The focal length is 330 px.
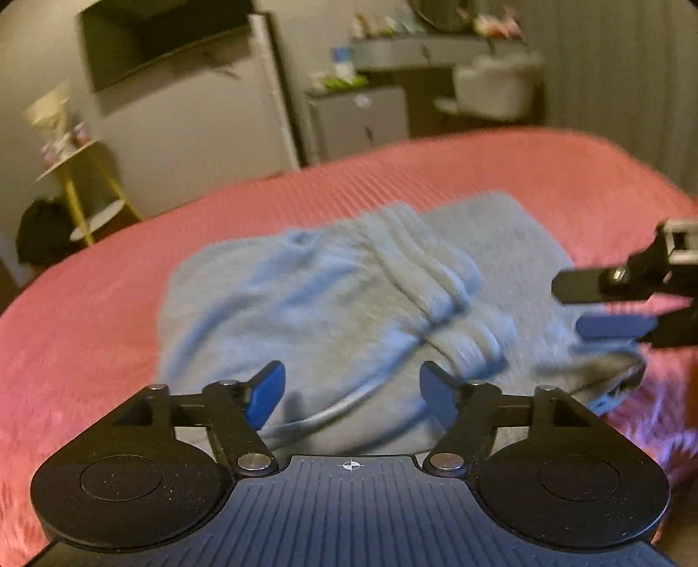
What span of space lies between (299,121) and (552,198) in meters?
1.339

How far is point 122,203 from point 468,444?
75.74 inches

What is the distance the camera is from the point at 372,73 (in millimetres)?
1307

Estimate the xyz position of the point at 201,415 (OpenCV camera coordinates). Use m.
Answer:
(-0.044, 0.037, 0.084)

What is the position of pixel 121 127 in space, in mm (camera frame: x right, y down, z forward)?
(-1248, -880, 1277)

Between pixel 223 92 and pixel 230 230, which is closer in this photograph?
pixel 230 230

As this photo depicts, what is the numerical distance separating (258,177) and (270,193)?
1.375m

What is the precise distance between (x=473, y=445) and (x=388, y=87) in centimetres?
147.9

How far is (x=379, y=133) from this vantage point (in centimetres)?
133.2

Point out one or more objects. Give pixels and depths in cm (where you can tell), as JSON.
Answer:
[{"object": "black bag", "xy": [43, 236]}, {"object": "pale chair", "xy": [493, 87], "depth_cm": 109.1}, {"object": "coral ribbed bedspread", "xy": [108, 305], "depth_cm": 34.9}, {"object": "grey cabinet", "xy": [358, 118], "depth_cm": 127.1}]

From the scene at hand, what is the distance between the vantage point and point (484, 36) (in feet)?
3.809

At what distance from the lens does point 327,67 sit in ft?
4.521

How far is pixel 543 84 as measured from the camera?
1.234 meters

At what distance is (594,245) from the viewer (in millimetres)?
295

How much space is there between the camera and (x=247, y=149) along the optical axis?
1.619m

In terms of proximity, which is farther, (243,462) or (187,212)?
(187,212)

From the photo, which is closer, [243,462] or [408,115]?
[243,462]

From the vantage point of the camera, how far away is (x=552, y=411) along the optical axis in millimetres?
76
